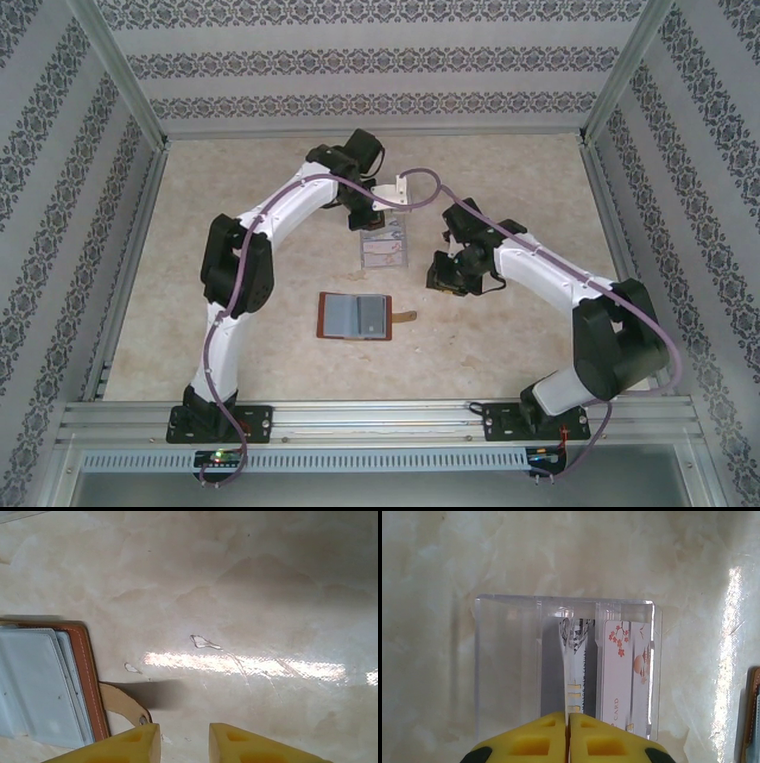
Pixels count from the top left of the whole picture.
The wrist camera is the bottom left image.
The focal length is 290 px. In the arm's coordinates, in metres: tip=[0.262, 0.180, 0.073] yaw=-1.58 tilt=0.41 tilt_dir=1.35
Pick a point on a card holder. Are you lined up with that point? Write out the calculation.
Card holder: pixel (20, 684)
Going straight down, the gripper lands at: (232, 655)
Gap right in the image ≈ -0.150 m
Gap up in the image ≈ -0.044 m
Image right, in the arm's axes = (cos(yaw), sin(yaw)) = (cos(-1.58), sin(-1.58)) = (-0.009, -1.000)
Image up, in the arm's axes = (-sin(yaw), cos(yaw)) = (1.000, -0.009)
Move = gap right * image right + gap up * image up = -0.150 * (-0.009, -1.000) + (-0.044) * (1.000, -0.009) = (-0.043, 0.150) m
Goal = tip + move = (0.262, 0.180) + (-0.043, 0.150) = (0.219, 0.330) m
Distance to move = sqrt((-0.043)^2 + 0.150^2) = 0.156 m
Lined up (within 0.02 m)? 0.156 >= 0.02, so no
